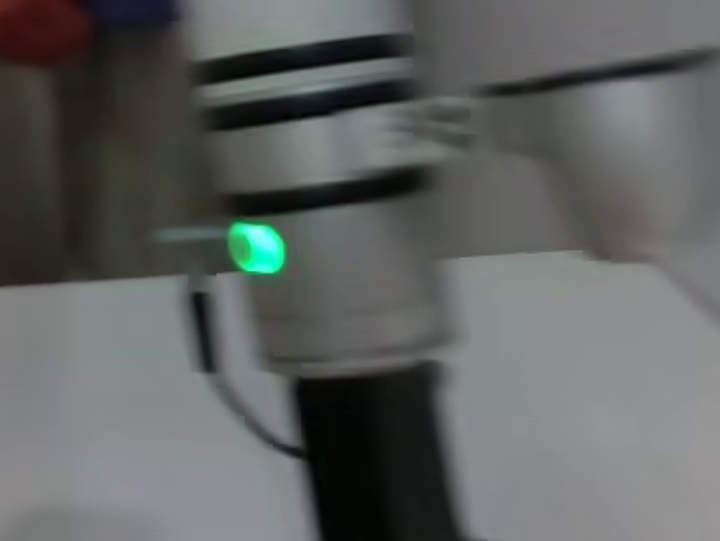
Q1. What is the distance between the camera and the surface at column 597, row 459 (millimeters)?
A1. Approximately 580 millimeters.

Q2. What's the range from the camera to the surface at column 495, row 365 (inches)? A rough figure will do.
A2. It's 26 inches away.

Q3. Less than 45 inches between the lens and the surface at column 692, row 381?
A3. Yep

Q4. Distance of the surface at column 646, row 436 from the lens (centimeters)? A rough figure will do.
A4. The surface at column 646, row 436 sits about 60 centimeters away.

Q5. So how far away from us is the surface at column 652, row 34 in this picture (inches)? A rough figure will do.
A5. Close to 29 inches.

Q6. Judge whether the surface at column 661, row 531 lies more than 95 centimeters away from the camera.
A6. Nope

